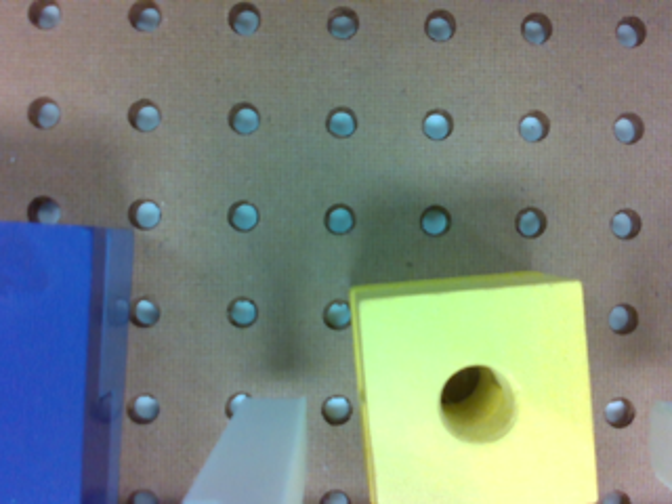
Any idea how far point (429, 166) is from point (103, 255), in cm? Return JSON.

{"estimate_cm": 8.4}

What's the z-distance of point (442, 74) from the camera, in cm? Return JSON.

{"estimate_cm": 16.9}

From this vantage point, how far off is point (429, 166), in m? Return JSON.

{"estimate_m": 0.170}

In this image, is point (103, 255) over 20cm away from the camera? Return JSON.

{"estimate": false}

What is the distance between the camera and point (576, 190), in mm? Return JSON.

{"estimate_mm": 172}

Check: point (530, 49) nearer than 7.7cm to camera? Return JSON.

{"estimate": false}

